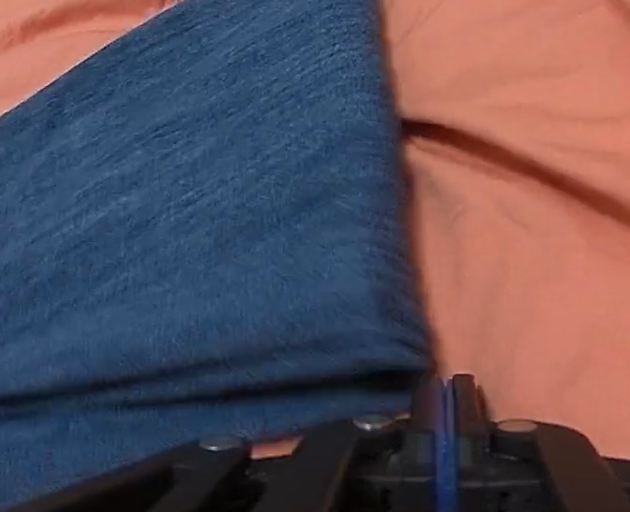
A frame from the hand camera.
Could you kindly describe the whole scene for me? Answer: A blue, denim-like piece of cloth lies folded on a salmon-coloured fabric surface. The black fingers of a gripper reach in from the bottom edge, close to the cloth's lower right corner.
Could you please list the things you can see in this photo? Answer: I can see a blue denim-like cloth item, an orange-pink fabric beneath it, and a dark gripper with a blue strip.
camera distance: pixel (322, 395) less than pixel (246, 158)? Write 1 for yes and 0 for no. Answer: 1
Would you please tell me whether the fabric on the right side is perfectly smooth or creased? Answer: It is creased, with a noticeable wrinkle running across it.
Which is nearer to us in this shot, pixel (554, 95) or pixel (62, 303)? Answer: It looks like pixel (554, 95) is nearer.
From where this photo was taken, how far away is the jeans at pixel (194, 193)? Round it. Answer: It's roughly 9 inches from the lens.
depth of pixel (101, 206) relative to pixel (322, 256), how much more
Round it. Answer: Something like 3 inches.
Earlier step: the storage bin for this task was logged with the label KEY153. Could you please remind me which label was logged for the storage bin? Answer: The label was KEY153.
